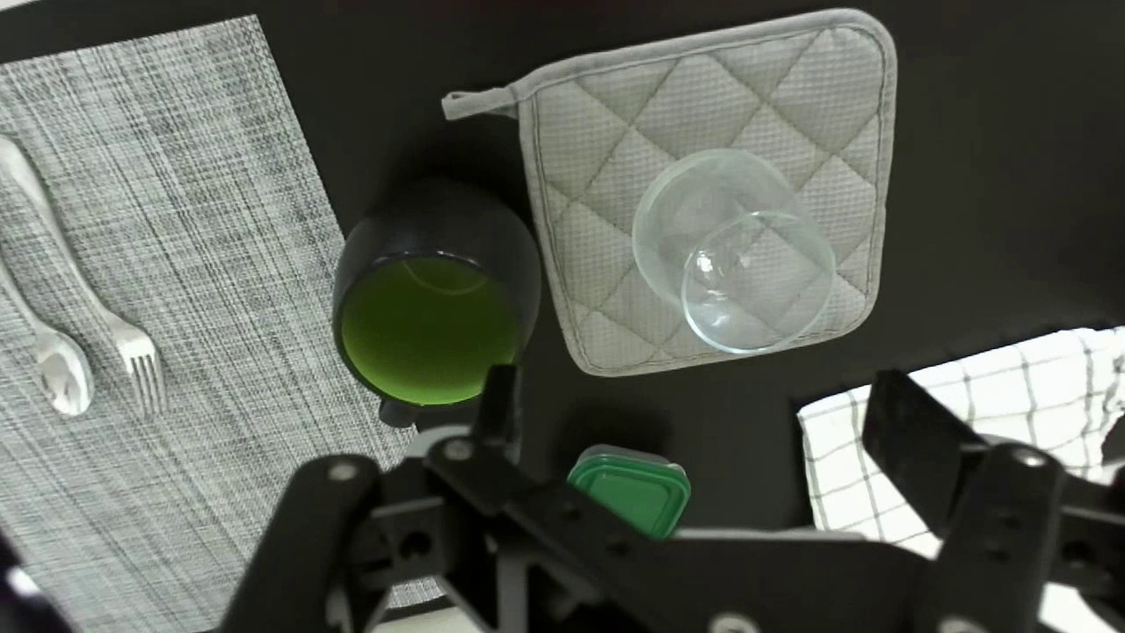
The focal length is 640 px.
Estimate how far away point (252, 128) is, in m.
0.350
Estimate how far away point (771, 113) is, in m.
0.358
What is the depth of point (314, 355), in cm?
42.8
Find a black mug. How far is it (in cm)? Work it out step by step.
Position in the image: (435, 293)
Edge pixels: (349, 369), (520, 220)
Span in pixels = √((520 − 349)² + (369 − 220)²) = 227 px
Real span ≈ 11.3 cm
Depth = focal length × real span ÷ span in pixels = 640 × 11.3 ÷ 227 = 31.9 cm
